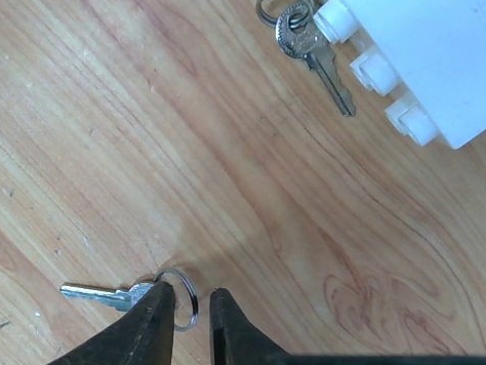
Q: how far are the fingertips from the key @ (x=304, y=43)? (in centimeters) A rough figure will do. 8 cm
